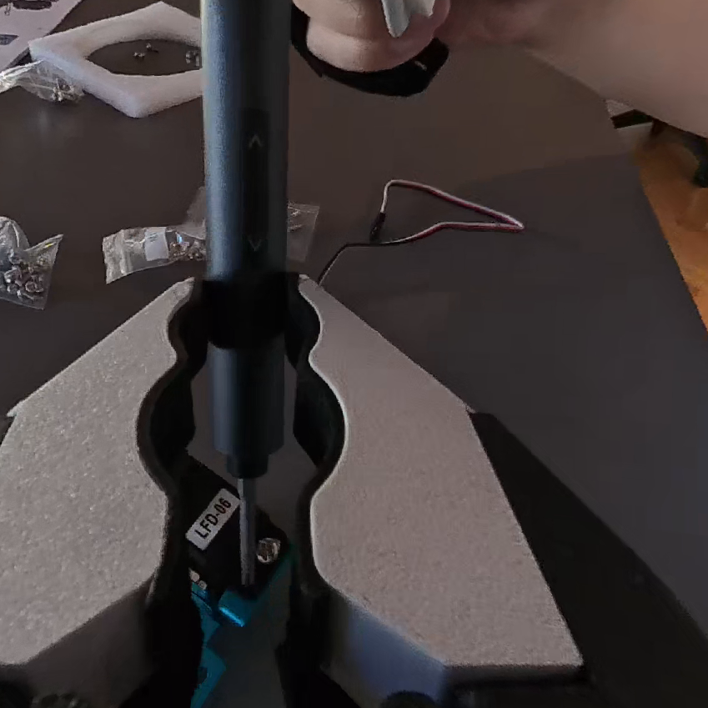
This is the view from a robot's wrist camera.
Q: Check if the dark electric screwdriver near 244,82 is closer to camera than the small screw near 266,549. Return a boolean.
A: true
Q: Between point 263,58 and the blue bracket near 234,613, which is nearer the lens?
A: point 263,58
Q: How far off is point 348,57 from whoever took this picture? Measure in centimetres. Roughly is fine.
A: 21cm
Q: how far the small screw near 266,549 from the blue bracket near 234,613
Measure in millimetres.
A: 17mm
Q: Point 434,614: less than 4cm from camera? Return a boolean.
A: false
